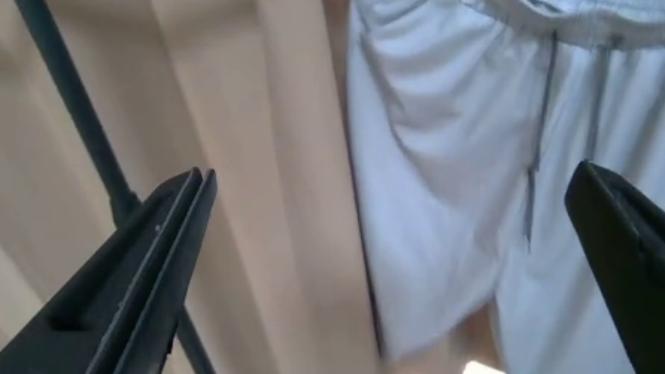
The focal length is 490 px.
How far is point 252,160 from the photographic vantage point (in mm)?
689

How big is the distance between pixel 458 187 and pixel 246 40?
30.6cm

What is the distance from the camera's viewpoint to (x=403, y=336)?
79.3 cm

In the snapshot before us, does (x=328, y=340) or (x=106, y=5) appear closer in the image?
(x=106, y=5)

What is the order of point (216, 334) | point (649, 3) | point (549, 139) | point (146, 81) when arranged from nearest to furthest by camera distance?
1. point (649, 3)
2. point (549, 139)
3. point (146, 81)
4. point (216, 334)

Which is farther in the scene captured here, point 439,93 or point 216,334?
point 216,334

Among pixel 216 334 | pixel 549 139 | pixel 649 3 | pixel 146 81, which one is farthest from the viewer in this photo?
pixel 216 334

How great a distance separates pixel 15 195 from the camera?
2.014ft

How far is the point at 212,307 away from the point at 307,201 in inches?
10.87

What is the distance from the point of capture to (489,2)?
17.57 inches

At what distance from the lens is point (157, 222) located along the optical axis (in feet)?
0.435

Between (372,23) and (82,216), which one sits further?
(82,216)

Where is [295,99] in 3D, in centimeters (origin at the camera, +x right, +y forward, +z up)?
(-4.3, 57.2, 10.1)

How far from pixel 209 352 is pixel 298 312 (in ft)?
0.542

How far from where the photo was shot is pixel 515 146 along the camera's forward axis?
501 mm

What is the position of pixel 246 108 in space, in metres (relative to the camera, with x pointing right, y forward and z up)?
(-0.111, 0.640, 0.102)

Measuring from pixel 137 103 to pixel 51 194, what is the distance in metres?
0.179

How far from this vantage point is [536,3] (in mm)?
421

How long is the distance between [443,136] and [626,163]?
0.642ft

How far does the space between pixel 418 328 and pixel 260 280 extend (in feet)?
0.912

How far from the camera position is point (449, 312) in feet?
2.302

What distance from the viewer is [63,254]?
26.88 inches

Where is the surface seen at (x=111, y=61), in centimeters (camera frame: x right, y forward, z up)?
(-24.4, 55.3, 13.8)
